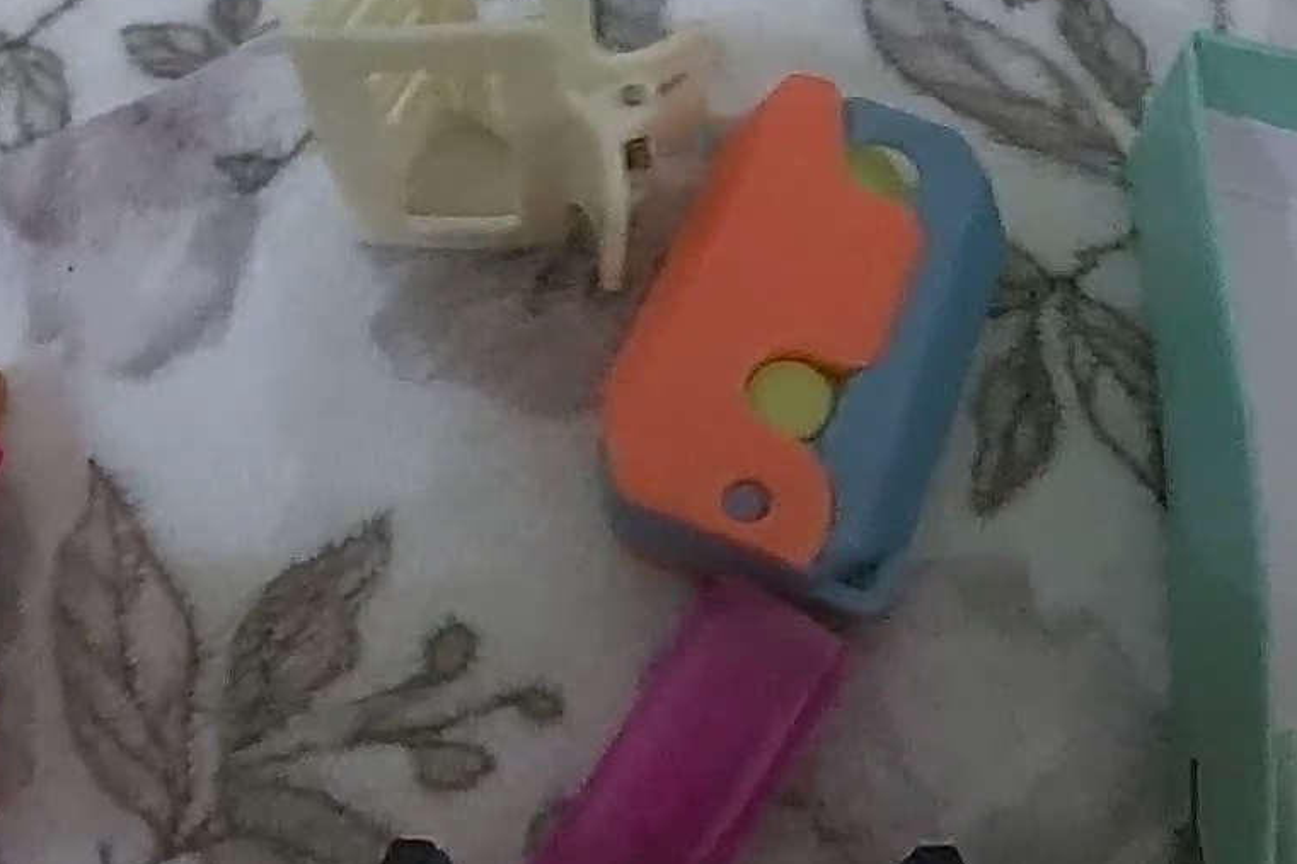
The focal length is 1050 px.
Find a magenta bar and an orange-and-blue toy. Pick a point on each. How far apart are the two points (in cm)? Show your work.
Magenta bar: pixel (733, 699), depth ≈ 12.2 cm
Orange-and-blue toy: pixel (791, 368), depth ≈ 12.5 cm
Offset across the image ≈ 4.0 cm
Depth offset = 12.5 − 12.2 = 0.3 cm
Straight-line distance = √(offset across the image² + depth offset²) = √(4.0² + 0.3²) = 4.0 cm
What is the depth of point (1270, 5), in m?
0.161
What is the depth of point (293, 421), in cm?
14.5
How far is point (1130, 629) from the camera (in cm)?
13.4
